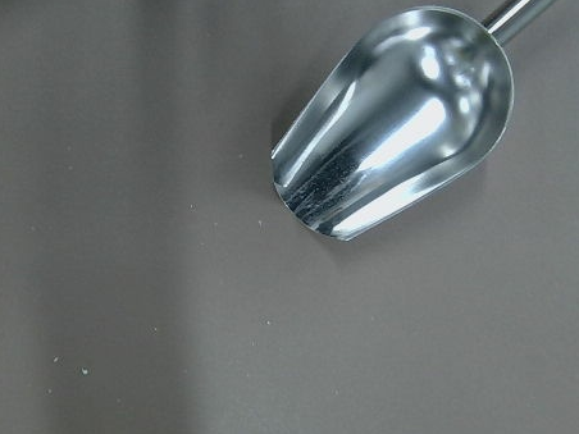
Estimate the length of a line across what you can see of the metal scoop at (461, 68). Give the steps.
Physical size ~ 8.4 cm
Opposite edges: (403, 11), (509, 116)
Size in pixels = sqrt((509 - 403)**2 + (116 - 11)**2) = 149 px
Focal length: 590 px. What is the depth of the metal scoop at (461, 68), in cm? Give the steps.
Distance = focal length * physical size / size in pixels = 590 * 8.4 / 149 = 33.3 cm
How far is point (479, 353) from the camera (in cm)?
37.5
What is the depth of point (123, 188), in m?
0.368
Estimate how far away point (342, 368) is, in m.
0.374
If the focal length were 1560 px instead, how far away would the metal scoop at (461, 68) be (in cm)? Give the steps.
Distance = focal length * physical size / size in pixels = 1560 * 8.4 / 149 = 87.9 cm
